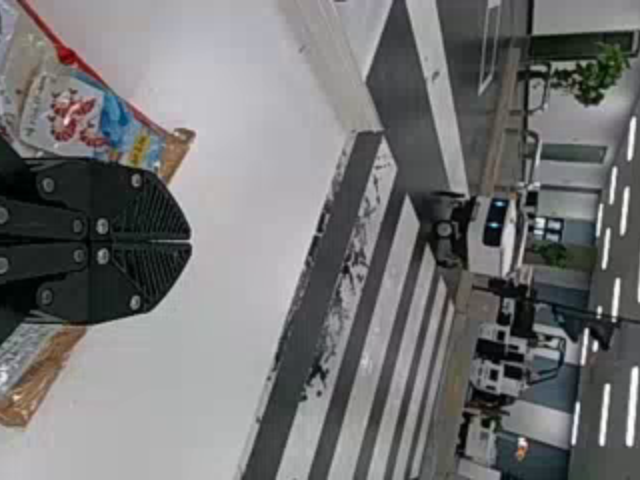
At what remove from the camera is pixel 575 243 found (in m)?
13.38

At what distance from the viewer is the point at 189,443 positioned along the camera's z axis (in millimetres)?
362

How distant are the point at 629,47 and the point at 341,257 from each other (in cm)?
987.6

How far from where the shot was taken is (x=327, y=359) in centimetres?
243.8

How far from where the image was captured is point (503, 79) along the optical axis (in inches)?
275.34

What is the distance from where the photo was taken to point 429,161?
3764mm

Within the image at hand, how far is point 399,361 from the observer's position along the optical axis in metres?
3.84

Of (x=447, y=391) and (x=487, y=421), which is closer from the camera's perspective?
(x=447, y=391)

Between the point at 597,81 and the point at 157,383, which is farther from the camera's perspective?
the point at 597,81

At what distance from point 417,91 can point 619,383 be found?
7.63 metres

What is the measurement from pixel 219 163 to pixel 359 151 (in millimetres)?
2145

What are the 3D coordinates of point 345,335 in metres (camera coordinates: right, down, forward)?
(0.153, 0.575, 2.631)

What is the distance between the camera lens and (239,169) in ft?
1.22

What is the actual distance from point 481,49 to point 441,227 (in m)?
2.41

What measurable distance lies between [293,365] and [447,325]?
4120 mm

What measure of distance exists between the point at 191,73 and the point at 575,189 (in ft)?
51.40

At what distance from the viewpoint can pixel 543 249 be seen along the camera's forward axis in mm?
13631

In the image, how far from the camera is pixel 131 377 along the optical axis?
0.30m

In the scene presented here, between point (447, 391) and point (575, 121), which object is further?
point (575, 121)

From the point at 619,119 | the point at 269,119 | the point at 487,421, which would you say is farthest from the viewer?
the point at 619,119

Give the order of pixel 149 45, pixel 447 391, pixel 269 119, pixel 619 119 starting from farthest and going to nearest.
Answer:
pixel 619 119
pixel 447 391
pixel 269 119
pixel 149 45

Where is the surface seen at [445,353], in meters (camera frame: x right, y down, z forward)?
(1.690, 1.526, 5.837)

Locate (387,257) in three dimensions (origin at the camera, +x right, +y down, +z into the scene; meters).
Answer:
(0.484, 0.122, 3.129)
